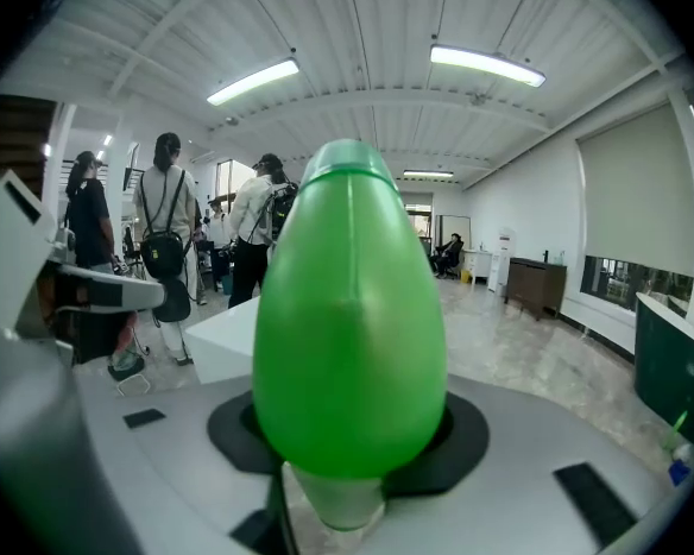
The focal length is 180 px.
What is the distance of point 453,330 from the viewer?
172.9cm

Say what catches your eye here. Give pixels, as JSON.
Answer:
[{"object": "bottle", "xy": [349, 322]}]

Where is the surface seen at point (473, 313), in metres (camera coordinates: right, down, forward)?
(1.763, 0.498, 2.183)

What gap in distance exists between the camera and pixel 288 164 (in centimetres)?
415.9

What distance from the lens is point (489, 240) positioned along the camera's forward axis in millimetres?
3655

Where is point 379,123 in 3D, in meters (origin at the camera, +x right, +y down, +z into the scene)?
(0.590, -2.733, 2.564)

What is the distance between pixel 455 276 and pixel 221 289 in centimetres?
560.9

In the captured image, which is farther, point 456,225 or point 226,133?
point 456,225

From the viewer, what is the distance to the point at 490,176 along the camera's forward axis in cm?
334.9

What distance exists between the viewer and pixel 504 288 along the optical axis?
110.56 inches

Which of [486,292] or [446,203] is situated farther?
[446,203]

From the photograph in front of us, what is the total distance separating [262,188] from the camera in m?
1.113

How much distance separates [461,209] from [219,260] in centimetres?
617.4

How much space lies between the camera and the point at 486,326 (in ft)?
5.793

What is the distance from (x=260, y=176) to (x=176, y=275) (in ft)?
3.086

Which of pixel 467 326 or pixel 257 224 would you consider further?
pixel 467 326

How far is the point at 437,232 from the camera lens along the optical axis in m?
4.751

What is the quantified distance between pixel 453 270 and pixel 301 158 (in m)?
5.082
